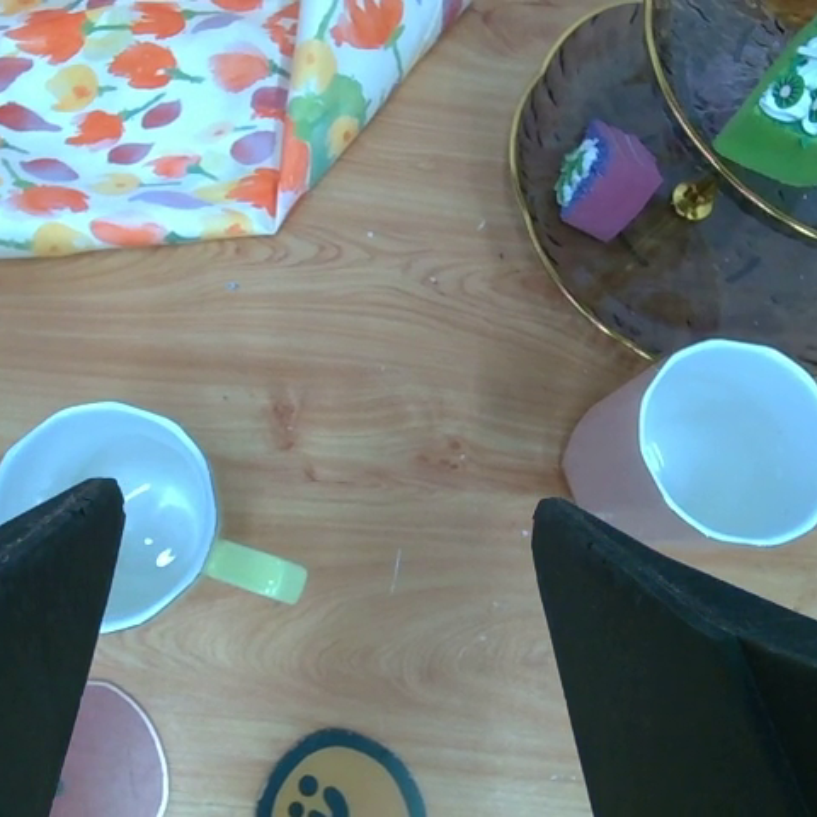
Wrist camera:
Prompt: From the wrist camera, does the green cake show up left or right of the gripper?
Response: right

Prompt: How far must the jaws travel forward to reach the level of the green cake? Roughly is fine.
Response: 0.18 m

